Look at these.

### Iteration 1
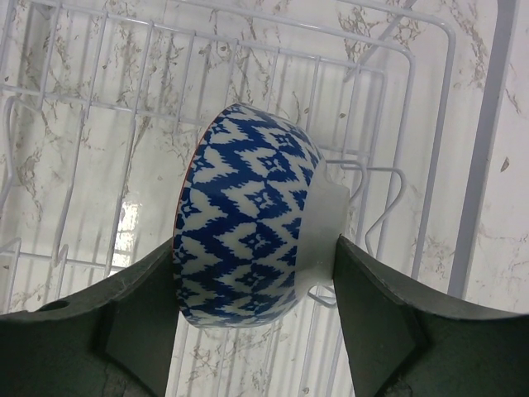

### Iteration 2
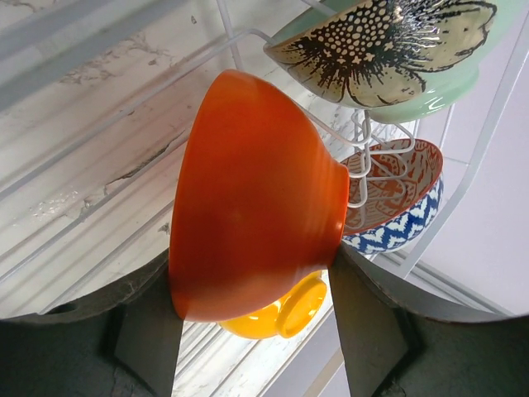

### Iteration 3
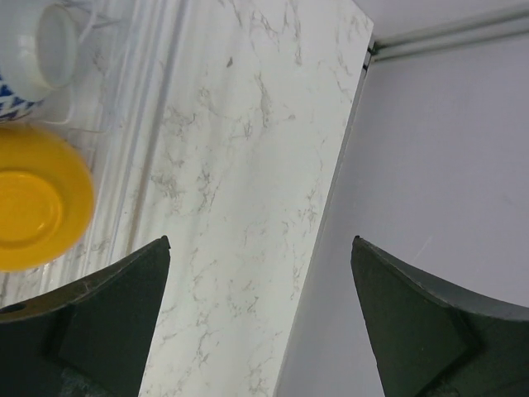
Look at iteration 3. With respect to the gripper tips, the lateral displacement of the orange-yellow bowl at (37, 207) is 142 mm to the left.
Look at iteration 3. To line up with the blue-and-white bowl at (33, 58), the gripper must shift left.
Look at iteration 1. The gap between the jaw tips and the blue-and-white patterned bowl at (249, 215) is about 42 mm.
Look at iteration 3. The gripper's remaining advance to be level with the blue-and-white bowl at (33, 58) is 86 mm.
